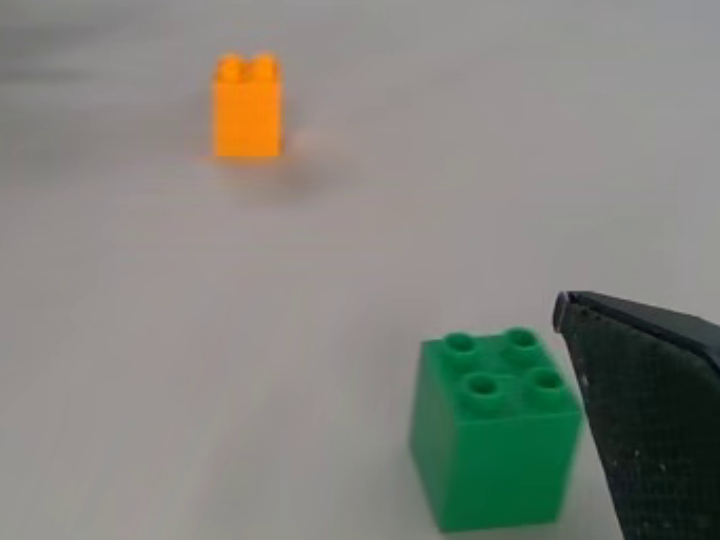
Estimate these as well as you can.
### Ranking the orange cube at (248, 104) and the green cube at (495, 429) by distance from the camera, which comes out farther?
the orange cube

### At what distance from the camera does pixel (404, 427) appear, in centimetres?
approximately 25.1 centimetres

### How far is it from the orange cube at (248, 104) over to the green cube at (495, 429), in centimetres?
approximately 22.1 centimetres

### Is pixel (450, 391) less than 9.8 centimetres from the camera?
nope

